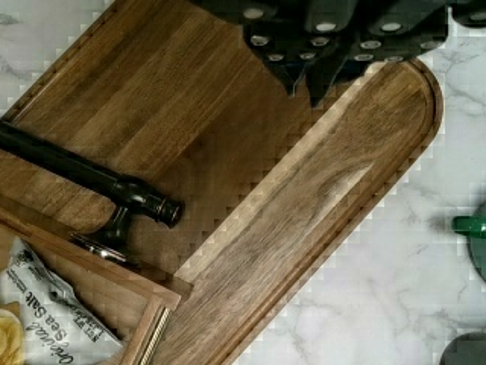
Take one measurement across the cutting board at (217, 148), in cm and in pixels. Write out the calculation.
Real size: about 31.3 cm
Edge pixels: (89, 31), (330, 251)
Apparent size = sqrt((330 - 89)^2 + (251 - 31)^2) = 326 px
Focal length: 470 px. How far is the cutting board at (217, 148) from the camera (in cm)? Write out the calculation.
Depth = focal length * real size / apparent size = 470 * 31.3 / 326 = 45.1 cm
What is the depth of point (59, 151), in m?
0.382
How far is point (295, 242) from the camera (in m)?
0.423
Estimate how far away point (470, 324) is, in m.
0.417
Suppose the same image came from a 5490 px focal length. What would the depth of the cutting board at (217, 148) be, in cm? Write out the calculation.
Depth = focal length * real size / apparent size = 5490 * 31.3 / 326 = 527.1 cm
